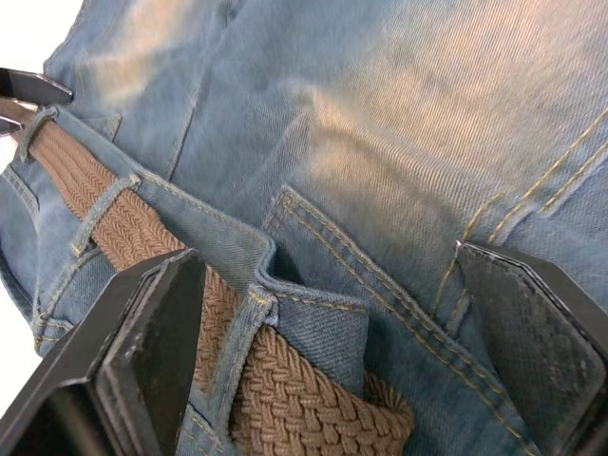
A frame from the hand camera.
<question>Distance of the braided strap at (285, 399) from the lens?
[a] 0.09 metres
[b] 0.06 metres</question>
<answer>[a]</answer>
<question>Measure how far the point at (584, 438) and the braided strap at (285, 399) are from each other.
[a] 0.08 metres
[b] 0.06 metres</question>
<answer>[b]</answer>
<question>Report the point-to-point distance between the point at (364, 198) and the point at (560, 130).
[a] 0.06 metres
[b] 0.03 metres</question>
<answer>[a]</answer>
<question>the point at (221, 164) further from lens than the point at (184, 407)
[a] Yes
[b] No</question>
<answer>[a]</answer>
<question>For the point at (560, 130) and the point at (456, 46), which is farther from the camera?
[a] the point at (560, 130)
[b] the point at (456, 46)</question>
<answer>[b]</answer>
